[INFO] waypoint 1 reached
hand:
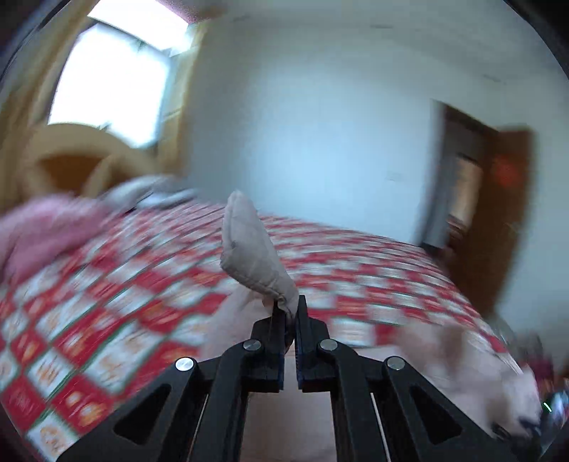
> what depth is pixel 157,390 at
Roughly 4.7 cm.
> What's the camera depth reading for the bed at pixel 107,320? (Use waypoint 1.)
Roughly 28.7 cm.
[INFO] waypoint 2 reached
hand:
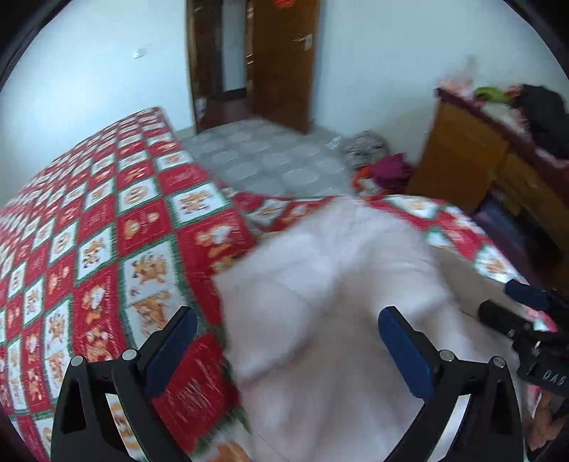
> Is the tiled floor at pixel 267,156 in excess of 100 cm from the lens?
Yes.
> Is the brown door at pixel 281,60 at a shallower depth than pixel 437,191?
No.
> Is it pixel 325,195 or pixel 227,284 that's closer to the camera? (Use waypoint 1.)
Pixel 227,284.
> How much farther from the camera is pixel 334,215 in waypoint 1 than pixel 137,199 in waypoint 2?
172.5 cm.
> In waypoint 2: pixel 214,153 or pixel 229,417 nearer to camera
Pixel 229,417.
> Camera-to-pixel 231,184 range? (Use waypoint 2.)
Roughly 125.8 cm.
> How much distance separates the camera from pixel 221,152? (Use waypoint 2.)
Roughly 153.7 cm.
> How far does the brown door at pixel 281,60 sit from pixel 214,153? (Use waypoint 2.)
Roughly 113.6 cm.
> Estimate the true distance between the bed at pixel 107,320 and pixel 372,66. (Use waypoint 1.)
Roughly 261.7 cm.
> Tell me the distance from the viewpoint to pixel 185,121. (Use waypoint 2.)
Roughly 163.6 cm.
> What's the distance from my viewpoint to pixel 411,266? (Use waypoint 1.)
Roughly 82.4 cm.
